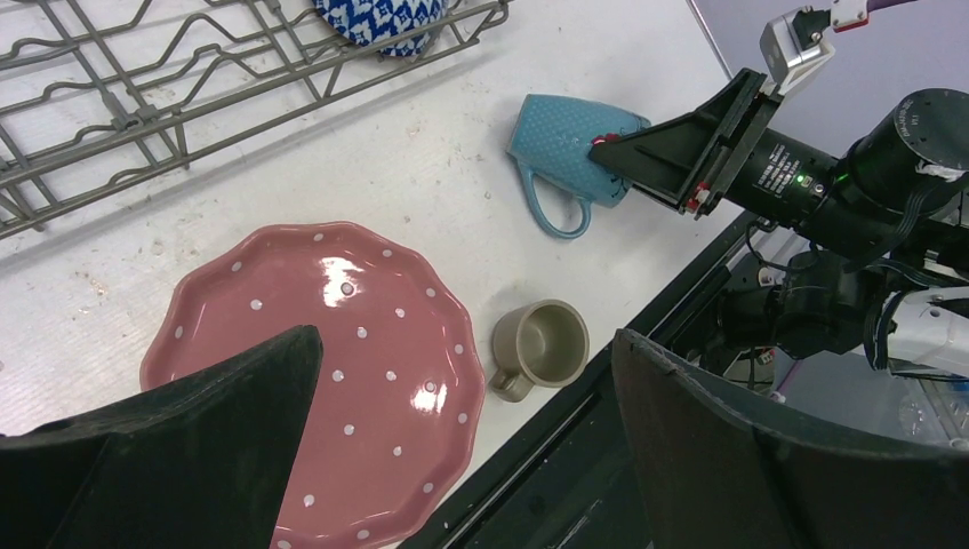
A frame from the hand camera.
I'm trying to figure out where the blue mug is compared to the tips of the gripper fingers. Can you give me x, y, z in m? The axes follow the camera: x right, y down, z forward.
(0.071, -0.143, 0.247)
